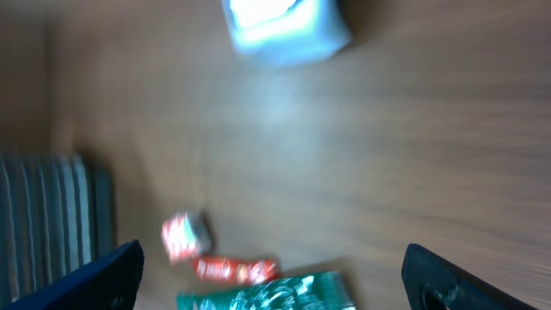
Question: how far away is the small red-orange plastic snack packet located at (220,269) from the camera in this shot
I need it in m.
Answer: It's roughly 0.398 m from the lens.

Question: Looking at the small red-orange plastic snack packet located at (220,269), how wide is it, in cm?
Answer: About 3.1 cm, judging by the image.

